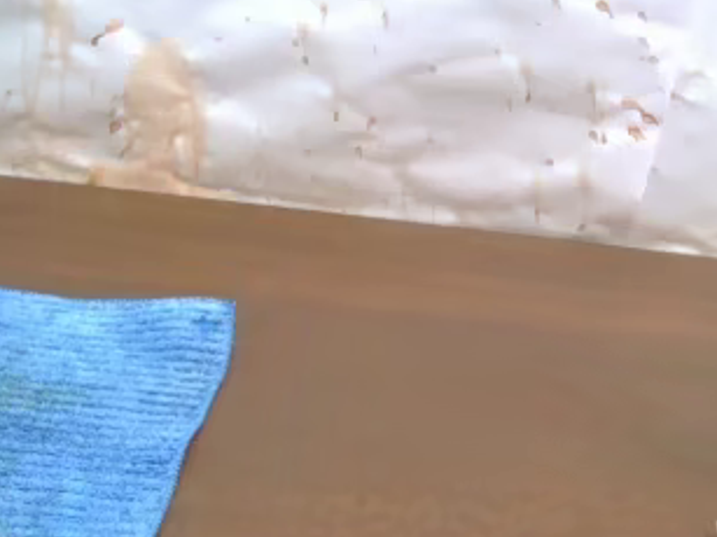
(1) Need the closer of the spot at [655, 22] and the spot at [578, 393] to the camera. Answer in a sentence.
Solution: The spot at [578, 393] is closer to the camera.
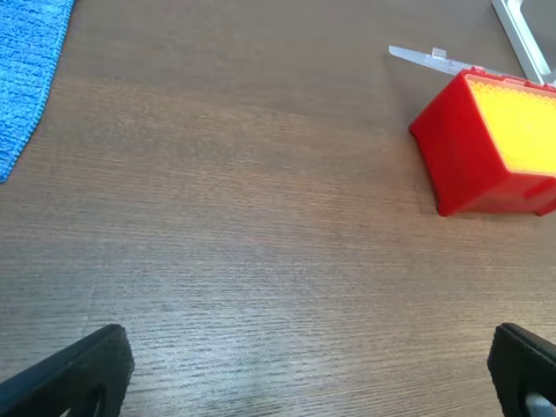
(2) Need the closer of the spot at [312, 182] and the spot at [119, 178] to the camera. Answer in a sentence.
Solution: The spot at [119, 178] is closer to the camera.
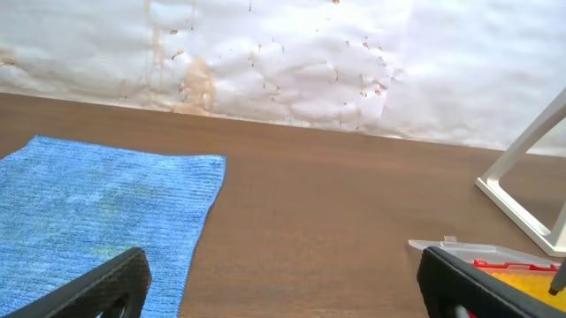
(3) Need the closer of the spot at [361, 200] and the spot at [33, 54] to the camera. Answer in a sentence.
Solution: The spot at [361, 200] is closer to the camera.
